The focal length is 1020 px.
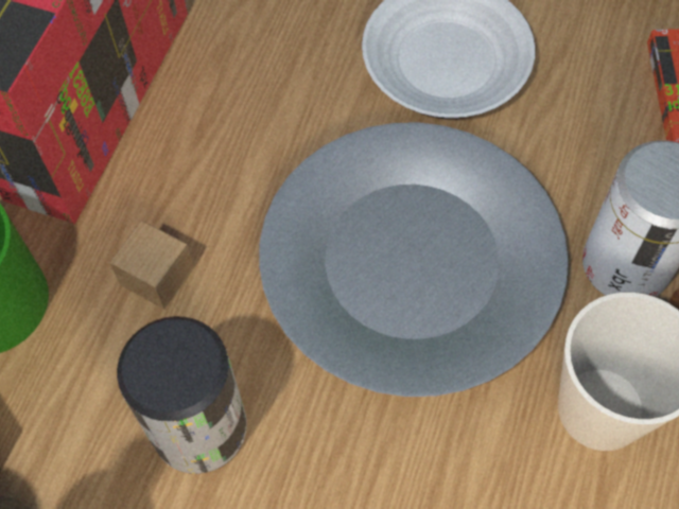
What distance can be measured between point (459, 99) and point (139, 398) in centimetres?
37.8

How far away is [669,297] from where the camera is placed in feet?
2.46

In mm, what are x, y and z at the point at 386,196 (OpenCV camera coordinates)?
(36, -44, 788)

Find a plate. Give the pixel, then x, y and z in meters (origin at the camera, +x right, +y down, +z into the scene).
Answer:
[448, 54], at (0.090, -0.166, 0.849)

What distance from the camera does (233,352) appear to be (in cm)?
73.5

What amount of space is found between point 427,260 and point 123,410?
0.24m

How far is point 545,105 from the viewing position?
829 mm

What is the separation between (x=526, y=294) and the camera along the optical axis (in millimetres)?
740

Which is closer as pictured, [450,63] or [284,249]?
[284,249]

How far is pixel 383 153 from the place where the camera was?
796 millimetres

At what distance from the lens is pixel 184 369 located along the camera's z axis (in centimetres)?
60.0

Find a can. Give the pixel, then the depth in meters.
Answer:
[184,393], 0.593 meters

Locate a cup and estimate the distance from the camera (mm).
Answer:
[628,369], 707 mm

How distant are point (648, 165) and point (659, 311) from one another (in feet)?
0.31

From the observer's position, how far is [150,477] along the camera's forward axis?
694mm

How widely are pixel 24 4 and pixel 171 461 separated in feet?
1.03

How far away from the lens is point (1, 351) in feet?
2.41

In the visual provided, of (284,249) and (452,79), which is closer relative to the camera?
(284,249)

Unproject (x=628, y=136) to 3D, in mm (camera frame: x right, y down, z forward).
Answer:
(230, -94, 814)
